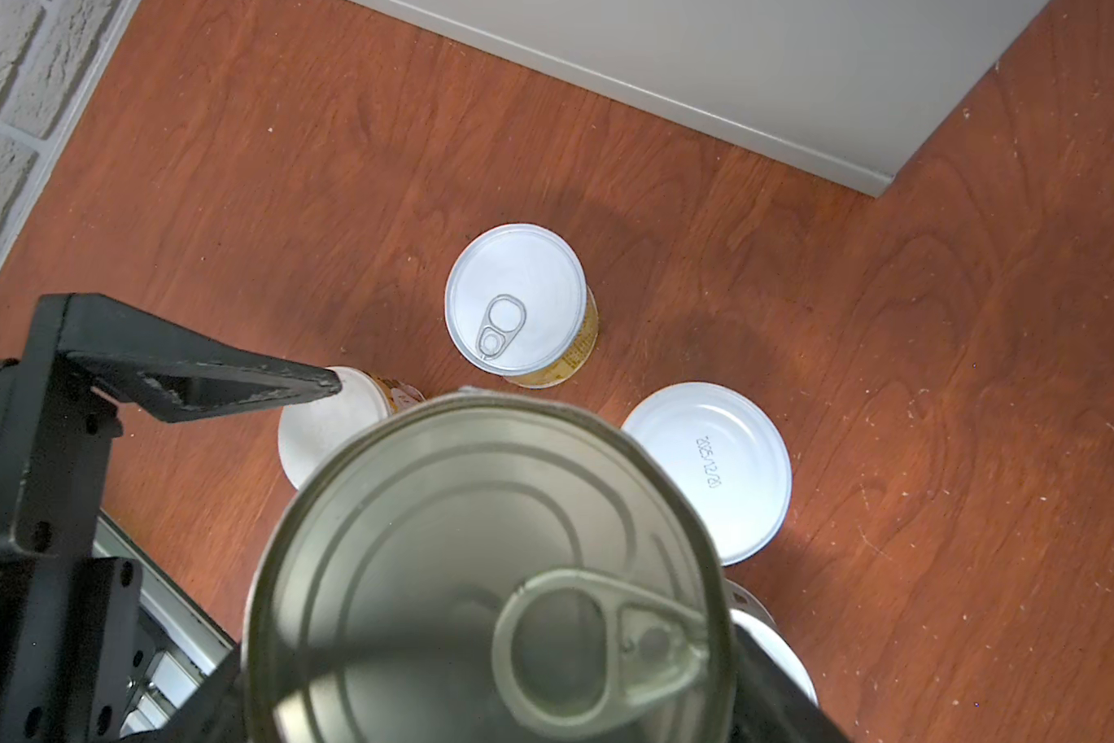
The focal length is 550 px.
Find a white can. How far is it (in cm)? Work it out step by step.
Pixel: (520, 299)
Opposite edges: (451, 335), (586, 282)
Size in the image = √((586 - 451)² + (335 - 282)²) = 145 px
Actual size ≈ 7.4 cm
Distance from the camera = focal length × actual size / size in the image = 550 × 7.4 / 145 = 28.1 cm
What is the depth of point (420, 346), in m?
0.361
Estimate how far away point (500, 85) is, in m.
0.374
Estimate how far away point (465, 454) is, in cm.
8.5
